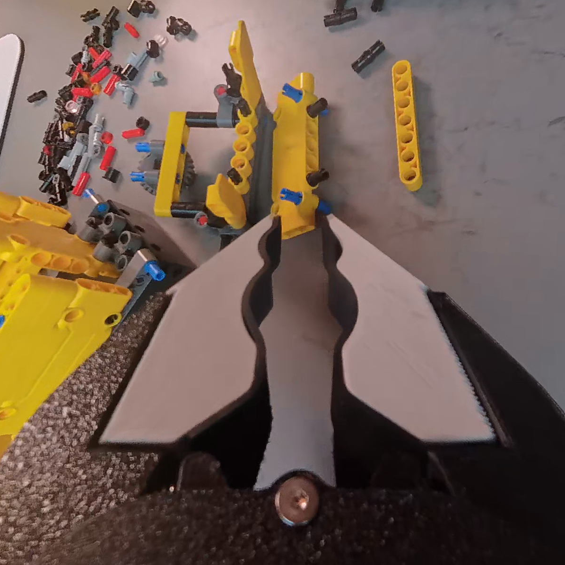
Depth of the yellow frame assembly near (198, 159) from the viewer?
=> 20.9 centimetres or so.
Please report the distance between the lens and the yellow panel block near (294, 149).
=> Close to 16.2 centimetres.
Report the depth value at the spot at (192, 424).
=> About 6.9 centimetres from the camera.
